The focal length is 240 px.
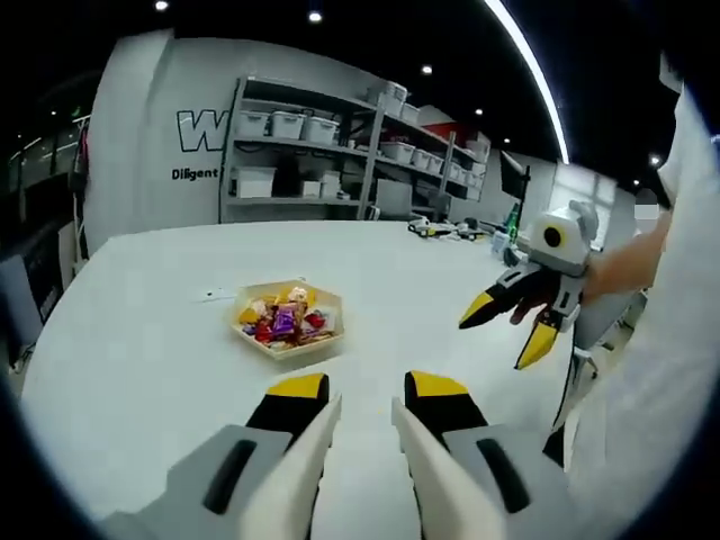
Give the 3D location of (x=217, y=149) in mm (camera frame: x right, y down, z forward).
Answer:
(-1539, -1259, 1906)

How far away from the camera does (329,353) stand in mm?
355

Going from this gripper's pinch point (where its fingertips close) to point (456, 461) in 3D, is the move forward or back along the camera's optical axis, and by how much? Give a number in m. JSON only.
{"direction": "back", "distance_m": 0.083}

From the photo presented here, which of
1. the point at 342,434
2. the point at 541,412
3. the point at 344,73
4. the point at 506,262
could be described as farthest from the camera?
the point at 344,73

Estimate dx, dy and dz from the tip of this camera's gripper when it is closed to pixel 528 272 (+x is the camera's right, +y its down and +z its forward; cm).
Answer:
(19.5, -4.6, 10.7)

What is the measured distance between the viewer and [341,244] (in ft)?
2.878

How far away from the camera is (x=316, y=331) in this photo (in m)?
0.367

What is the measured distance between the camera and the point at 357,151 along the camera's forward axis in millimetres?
2226

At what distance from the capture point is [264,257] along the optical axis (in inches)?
25.57

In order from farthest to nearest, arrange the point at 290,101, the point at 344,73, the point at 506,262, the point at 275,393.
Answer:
the point at 344,73 > the point at 290,101 > the point at 506,262 > the point at 275,393

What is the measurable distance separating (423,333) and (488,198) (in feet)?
16.497

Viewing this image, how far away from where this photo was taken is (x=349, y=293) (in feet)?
1.797

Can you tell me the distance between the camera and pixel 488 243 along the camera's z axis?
1.517m

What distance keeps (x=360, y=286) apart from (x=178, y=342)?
1.410 ft

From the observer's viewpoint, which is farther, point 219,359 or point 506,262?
point 506,262

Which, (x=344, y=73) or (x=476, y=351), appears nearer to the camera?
(x=476, y=351)

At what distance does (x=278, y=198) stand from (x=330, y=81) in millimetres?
1708

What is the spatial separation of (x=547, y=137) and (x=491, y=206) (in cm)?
212.0

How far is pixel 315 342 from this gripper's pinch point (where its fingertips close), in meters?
0.248

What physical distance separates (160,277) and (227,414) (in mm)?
432

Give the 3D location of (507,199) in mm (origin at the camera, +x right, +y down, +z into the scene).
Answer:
(2951, -1433, 4105)

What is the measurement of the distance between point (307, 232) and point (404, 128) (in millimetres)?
2539

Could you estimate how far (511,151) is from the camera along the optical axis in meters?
4.483

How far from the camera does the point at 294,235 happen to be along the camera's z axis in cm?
89.0

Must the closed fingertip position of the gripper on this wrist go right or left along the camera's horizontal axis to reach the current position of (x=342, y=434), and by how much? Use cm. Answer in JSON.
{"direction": "left", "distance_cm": 2.3}

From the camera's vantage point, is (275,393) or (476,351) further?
(476,351)

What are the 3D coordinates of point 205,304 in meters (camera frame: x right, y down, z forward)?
(-0.314, 0.069, 0.390)
